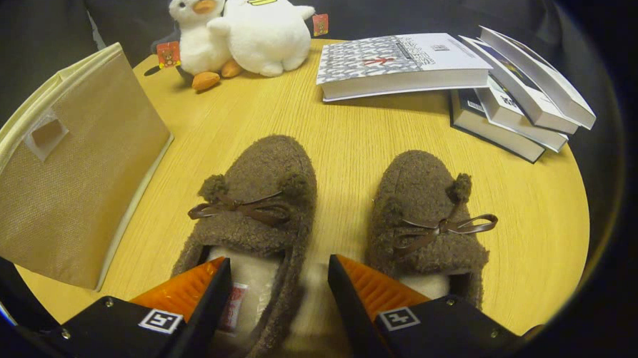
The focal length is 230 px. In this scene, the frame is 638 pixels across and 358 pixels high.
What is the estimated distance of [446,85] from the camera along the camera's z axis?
258 mm

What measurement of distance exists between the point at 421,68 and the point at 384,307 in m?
0.296

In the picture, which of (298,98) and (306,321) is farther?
(298,98)

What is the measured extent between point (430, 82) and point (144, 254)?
16.29 inches

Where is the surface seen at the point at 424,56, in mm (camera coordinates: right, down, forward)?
(161, -195, 270)

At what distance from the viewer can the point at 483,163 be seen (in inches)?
9.86

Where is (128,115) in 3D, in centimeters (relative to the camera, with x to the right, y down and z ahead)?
(-20.5, -8.0, 18.6)

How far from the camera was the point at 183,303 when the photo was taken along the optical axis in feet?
0.256

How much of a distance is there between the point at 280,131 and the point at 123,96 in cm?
19.8

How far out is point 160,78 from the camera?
0.413 metres

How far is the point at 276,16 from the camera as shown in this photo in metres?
0.284

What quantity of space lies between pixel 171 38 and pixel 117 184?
297 millimetres

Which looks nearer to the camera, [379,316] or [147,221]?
[379,316]

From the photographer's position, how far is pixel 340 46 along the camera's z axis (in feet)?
1.199

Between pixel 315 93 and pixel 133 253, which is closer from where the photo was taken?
pixel 133 253

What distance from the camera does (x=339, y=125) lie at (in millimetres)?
292

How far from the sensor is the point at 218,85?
1.198ft
